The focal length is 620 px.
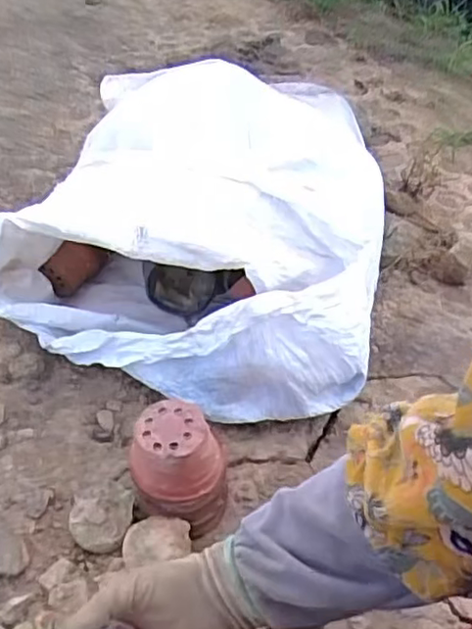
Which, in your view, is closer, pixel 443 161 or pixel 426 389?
pixel 426 389

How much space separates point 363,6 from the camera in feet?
7.486

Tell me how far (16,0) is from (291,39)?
109.9 centimetres

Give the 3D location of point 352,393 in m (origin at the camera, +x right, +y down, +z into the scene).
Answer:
(0.149, 0.101, 0.811)

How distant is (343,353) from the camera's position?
2.451ft

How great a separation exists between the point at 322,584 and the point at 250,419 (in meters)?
0.379

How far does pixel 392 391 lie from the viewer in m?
0.894

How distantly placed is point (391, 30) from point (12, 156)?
50.92 inches

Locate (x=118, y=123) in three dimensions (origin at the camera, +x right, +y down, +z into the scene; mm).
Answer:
(-186, -300, 963)

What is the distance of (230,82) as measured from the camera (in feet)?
3.309

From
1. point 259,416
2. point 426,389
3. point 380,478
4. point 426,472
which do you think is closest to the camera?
point 426,472

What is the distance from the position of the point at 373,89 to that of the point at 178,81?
89.3 centimetres

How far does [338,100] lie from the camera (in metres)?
1.105

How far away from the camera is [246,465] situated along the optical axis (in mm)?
796

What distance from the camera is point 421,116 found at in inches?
61.96

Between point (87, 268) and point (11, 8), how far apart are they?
5.626 ft

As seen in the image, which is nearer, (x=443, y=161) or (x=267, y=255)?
(x=267, y=255)

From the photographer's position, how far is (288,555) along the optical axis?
45.1 cm

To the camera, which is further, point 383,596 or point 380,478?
point 383,596

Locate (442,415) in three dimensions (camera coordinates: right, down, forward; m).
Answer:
(0.128, 0.063, 0.395)

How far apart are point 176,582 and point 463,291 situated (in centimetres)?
74.6

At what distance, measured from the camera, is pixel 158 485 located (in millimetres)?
652

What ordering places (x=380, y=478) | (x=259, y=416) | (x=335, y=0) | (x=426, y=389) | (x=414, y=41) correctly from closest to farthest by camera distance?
(x=380, y=478) < (x=259, y=416) < (x=426, y=389) < (x=414, y=41) < (x=335, y=0)
